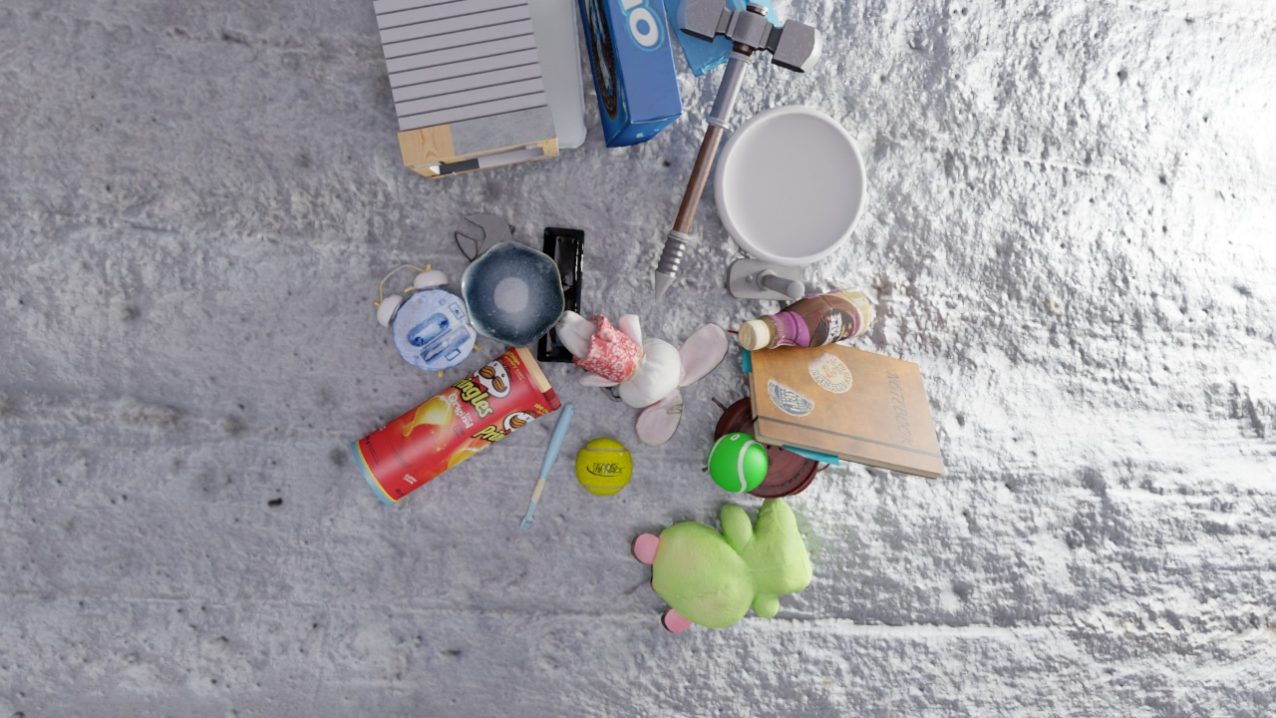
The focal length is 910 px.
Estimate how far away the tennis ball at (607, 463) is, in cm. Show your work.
Edge pixels: (604, 437), (604, 495)
Real size parallel to the image plane ≈ 6.6 cm
Size in the image = 495 − 437 = 58 px
Distance = focal length × real size ÷ size in the image = 910 × 6.6 ÷ 58 = 103.6 cm
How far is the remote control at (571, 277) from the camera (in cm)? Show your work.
Edge pixels: (564, 227), (557, 361)
Real size parallel to the image plane ≈ 14.9 cm
Size in the image = √((564 − 557)² + (361 − 227)²) = 134 px
Distance = focal length × real size ÷ size in the image = 910 × 14.9 ÷ 134 = 101.2 cm
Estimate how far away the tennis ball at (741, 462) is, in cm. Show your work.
Edge pixels: (707, 462), (768, 462)
Real size parallel to the image plane ≈ 6.6 cm
Size in the image = 768 − 707 = 61 px
Distance = focal length × real size ÷ size in the image = 910 × 6.6 ÷ 61 = 98.5 cm
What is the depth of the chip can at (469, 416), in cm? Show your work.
Edge pixels: (363, 476), (543, 373)
Real size parallel to the image plane ≈ 22.5 cm
Size in the image = √((543 − 363)² + (476 − 373)²) = 207 px
Distance = focal length × real size ÷ size in the image = 910 × 22.5 ÷ 207 = 98.9 cm
